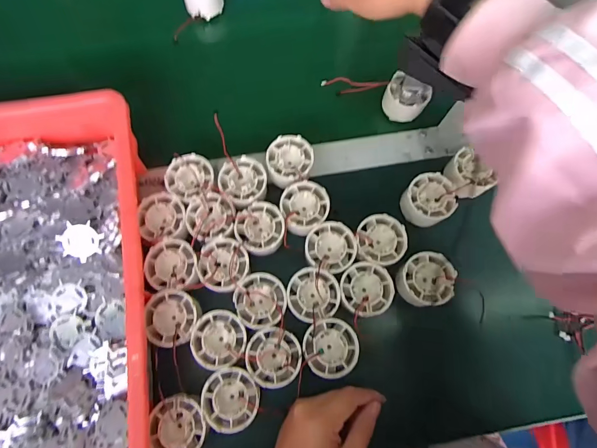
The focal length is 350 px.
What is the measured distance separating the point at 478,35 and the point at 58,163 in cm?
41.3

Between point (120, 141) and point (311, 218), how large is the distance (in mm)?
208

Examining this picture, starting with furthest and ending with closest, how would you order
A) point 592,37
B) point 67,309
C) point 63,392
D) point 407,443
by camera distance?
1. point 407,443
2. point 67,309
3. point 63,392
4. point 592,37

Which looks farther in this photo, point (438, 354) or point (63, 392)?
point (438, 354)

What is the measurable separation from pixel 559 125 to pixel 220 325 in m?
0.30

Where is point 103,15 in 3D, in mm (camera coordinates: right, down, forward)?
(-449, -479, 797)

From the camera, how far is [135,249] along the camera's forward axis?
0.32 meters

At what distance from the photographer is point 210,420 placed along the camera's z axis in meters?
0.31

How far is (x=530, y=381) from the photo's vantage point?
379 millimetres

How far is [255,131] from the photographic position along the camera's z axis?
57.3 cm

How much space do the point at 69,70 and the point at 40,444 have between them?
0.78 m

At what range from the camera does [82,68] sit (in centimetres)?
81.1

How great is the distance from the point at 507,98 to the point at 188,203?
0.29m

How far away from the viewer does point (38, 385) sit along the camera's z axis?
0.34 m

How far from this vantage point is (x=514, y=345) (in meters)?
0.40

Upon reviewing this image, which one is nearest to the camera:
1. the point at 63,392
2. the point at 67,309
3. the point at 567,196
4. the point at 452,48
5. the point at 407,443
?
the point at 567,196

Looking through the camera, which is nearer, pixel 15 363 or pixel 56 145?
pixel 15 363

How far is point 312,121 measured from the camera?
589 mm

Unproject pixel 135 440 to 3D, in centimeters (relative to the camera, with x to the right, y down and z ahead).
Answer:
(-13.0, 17.1, 27.5)

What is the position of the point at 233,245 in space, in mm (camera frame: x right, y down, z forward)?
(-67, 22, 363)

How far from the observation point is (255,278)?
35.4cm

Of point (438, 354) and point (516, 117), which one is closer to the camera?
point (516, 117)
